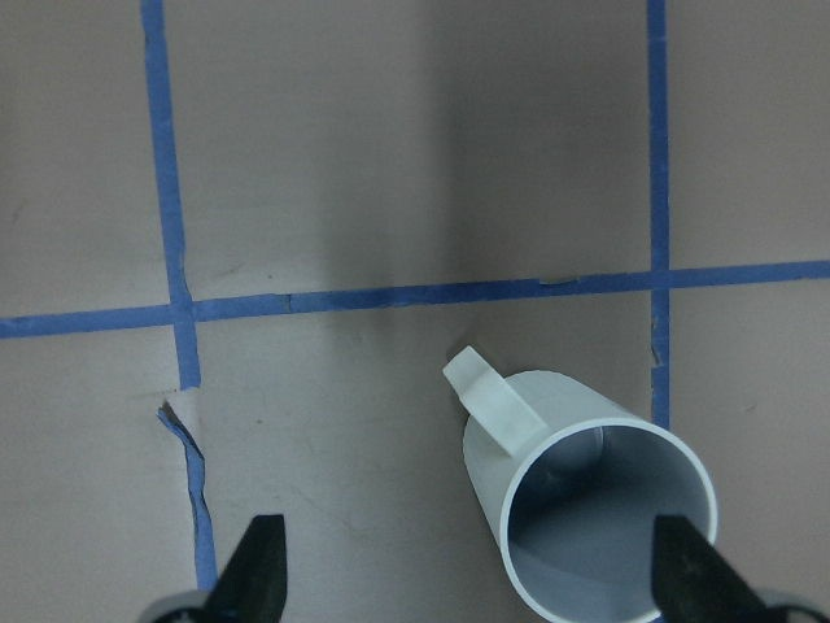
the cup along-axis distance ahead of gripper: 15 cm
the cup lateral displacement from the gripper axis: Right 7 cm
